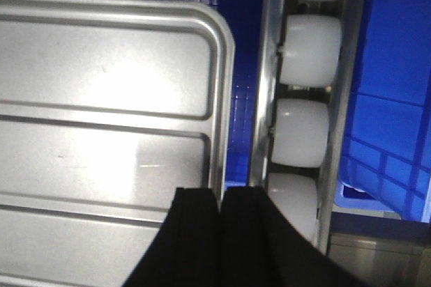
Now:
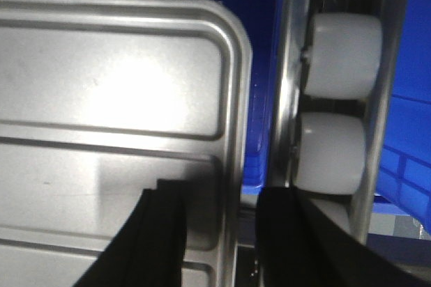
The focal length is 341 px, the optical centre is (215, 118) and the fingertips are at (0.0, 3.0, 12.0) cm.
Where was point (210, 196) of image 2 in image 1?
[200, 168]
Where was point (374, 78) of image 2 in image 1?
[335, 69]
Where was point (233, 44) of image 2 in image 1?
[219, 39]
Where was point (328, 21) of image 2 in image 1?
[298, 21]
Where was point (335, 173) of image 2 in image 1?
[304, 148]
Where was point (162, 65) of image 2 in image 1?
[161, 56]
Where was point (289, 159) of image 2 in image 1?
[267, 139]
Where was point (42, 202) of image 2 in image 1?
[55, 173]
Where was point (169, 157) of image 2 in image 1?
[165, 134]
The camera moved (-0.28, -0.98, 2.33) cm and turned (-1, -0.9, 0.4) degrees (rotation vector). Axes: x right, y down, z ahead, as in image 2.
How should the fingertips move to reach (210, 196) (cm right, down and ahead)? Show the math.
Same point in image 1: (200, 168)
Lens distortion: small
Corrected for the turn = (200, 168) rotated by (1, 0.9, -0.4) degrees = (206, 162)
Disparity in y = 162 - 196 = -34 px
Pixels from centre = 162 - 118 = 44 px
Depth = (focal length * move down - pixels from centre * move ahead) / disparity = (341 * (-0.98) - 44 * 2.33) / (-34) = (-334.18 - 102.52) / (-34) = -436.7 / (-34) = 12.8 cm
Right of the camera = (x - centre x) * depth / focal length = (210 - 215) * 12.8 / 341 = -0.2 cm
Down from the camera = (y - centre y) * depth / focal length = (196 - 118) * 12.8 / 341 = 2.9 cm
From the fingertips = (right, down, depth) - fingertips = (-0.2, 2.9, 12.8) - (0.0, 3.0, 12.0) = (-0.2, -0.1, 0.8) cm
Would closing now pinch that exact spot? maybe
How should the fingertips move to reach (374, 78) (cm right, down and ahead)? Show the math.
Same point in image 1: (335, 69)
Lens distortion: small
Corrected for the turn = (335, 69) rotated by (1, 0.9, -0.4) degrees = (341, 62)
Disparity in x = 341 - 374 = -33 px
Pixels from centre = 341 - 215 = 126 px
Depth = (focal length * move right - pixels from centre * move ahead) / disparity = (341 * (-0.28) - 126 * 2.33) / (-33) = (-95.48 - 293.58) / (-33) = -389.06 / (-33) = 11.8 cm
Right of the camera = (x - centre x) * depth / focal length = (374 - 215) * 11.8 / 341 = 5.5 cm
Down from the camera = (y - centre y) * depth / focal length = (78 - 118) * 11.8 / 341 = -1.4 cm
From the fingertips = (right, down, depth) - fingertips = (5.5, -1.4, 11.8) - (0.0, 3.0, 12.0) = (5.5, -4.4, -0.2) cm
Would closing now pinch that exact spot? no
